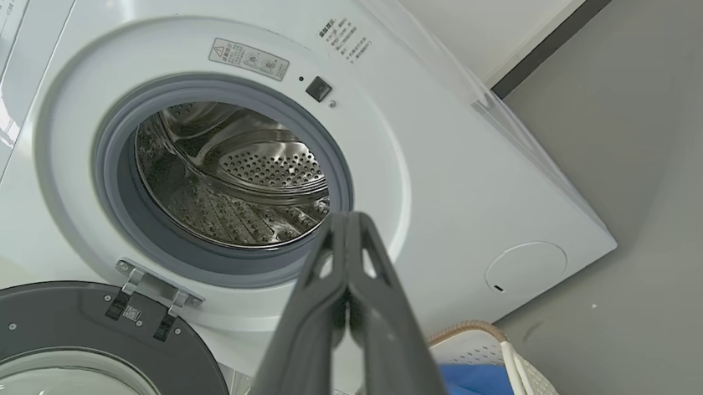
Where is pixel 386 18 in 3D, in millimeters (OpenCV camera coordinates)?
(35, -186, 432)

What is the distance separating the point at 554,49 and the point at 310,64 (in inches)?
31.01

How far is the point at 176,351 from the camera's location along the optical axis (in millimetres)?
599

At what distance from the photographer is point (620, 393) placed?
498 millimetres

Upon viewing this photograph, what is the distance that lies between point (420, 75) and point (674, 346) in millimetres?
436

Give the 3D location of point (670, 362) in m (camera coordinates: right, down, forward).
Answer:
(0.371, 0.192, 0.474)

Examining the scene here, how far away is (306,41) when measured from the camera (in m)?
0.408

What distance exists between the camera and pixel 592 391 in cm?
52.5

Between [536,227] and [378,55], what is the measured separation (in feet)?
1.030

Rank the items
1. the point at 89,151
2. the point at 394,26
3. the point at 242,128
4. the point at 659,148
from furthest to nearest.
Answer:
the point at 242,128 → the point at 659,148 → the point at 89,151 → the point at 394,26

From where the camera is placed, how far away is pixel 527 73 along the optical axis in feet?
3.336

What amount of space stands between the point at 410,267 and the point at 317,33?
13.30 inches

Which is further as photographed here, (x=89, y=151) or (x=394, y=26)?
(x=89, y=151)

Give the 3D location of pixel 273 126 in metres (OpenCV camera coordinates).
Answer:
(-0.169, -0.152, 0.880)

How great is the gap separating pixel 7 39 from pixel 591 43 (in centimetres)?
103.2

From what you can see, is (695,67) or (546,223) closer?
(546,223)

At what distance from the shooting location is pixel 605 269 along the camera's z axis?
1.979 ft

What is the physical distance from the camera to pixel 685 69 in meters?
0.679

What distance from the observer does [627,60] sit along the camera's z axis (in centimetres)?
79.8

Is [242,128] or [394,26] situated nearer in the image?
[394,26]

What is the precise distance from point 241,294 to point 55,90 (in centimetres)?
37.6

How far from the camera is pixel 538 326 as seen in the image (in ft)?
2.092

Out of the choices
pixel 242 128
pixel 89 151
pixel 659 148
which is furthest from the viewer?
pixel 242 128
